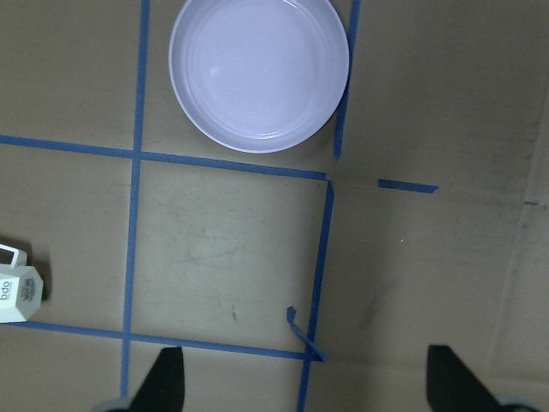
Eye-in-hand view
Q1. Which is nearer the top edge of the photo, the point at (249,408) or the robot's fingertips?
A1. The robot's fingertips are closer to the top edge than the point at (249,408).

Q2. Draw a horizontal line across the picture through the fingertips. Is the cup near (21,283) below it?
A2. No.

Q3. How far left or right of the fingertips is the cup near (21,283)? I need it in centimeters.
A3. Roughly 31.0 cm left for the cup near (21,283).

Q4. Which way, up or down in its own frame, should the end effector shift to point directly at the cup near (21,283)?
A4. Shift down.

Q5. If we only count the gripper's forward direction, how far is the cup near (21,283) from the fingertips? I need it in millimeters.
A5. Close to 296 mm.

